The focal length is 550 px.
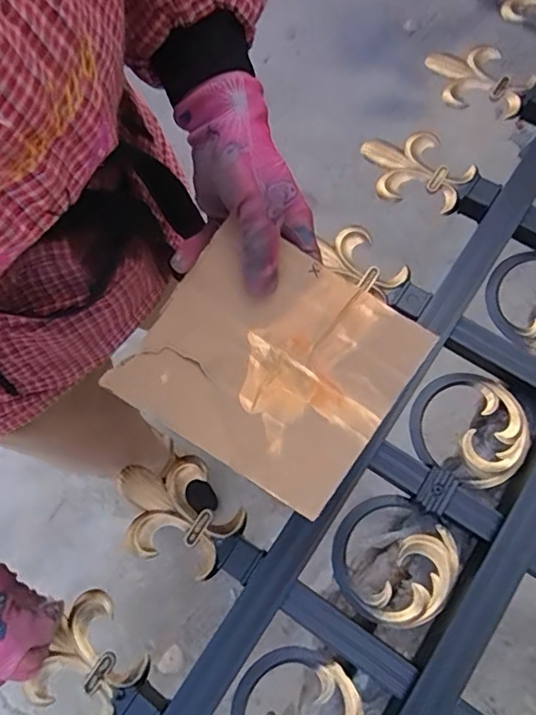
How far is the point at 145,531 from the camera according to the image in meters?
0.46

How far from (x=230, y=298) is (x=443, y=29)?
57.10 inches

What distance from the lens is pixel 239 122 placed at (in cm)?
32.4

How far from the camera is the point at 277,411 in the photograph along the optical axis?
0.35m

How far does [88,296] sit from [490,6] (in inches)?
59.46

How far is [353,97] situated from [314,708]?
1.49 metres

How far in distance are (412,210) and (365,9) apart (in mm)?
661

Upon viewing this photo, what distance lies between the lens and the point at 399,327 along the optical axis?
33.7 centimetres

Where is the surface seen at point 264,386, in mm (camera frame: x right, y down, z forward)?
(-2, 19, 349)

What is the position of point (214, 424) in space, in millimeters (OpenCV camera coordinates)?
(-33, 42, 345)

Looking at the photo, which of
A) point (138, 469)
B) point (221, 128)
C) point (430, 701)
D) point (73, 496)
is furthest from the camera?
point (73, 496)

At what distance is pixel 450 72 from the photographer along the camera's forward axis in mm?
581

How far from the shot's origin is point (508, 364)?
1.563 ft

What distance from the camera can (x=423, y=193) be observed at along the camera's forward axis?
1.30 metres

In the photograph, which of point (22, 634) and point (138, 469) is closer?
point (22, 634)

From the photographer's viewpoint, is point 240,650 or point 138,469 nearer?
point 240,650

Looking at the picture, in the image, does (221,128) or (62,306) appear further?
(62,306)

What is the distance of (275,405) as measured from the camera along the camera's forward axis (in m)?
0.35

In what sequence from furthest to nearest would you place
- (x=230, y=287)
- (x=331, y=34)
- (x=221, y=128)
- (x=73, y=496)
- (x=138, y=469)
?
(x=331, y=34) → (x=73, y=496) → (x=138, y=469) → (x=230, y=287) → (x=221, y=128)

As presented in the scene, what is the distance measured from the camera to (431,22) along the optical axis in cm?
146.8

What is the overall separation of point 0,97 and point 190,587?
107.8cm

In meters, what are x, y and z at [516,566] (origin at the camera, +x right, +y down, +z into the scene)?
(0.189, 0.159, 0.419)

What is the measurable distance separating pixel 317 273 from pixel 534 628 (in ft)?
3.46
